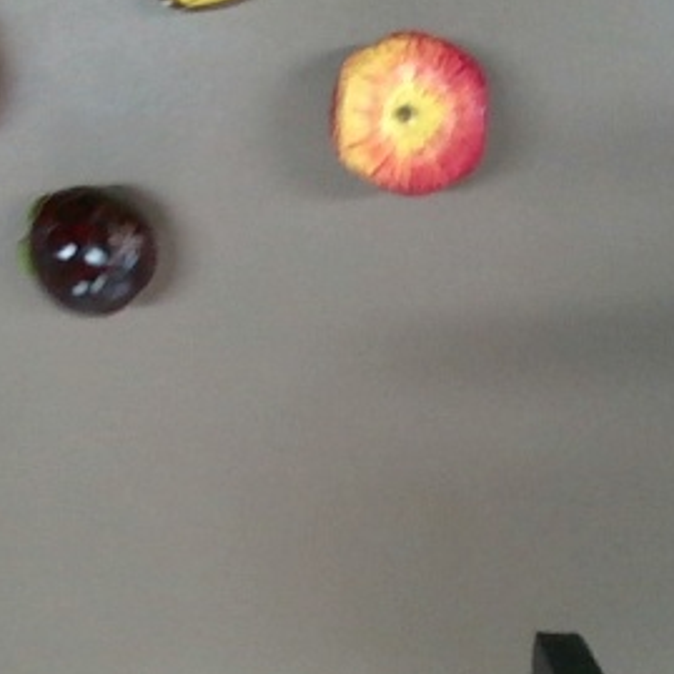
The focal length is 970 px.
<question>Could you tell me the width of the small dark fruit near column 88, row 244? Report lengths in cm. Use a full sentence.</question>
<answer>The estimated width of the small dark fruit near column 88, row 244 is 6.1 cm.</answer>
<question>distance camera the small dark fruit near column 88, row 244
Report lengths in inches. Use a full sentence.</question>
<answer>The small dark fruit near column 88, row 244 appears at a camera distance of 17.2 in.</answer>
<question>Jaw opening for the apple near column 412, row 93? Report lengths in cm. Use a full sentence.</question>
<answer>A gripper closing on the apple near column 412, row 93 needs an opening of about 6.4 cm.</answer>
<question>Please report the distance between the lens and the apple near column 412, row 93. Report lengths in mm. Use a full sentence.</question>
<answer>The apple near column 412, row 93 appears at a camera distance of 402 mm.</answer>
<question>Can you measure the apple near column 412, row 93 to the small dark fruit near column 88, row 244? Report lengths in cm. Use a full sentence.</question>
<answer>The segment joining the apple near column 412, row 93 and the small dark fruit near column 88, row 244 has a length of 15.7 cm.</answer>
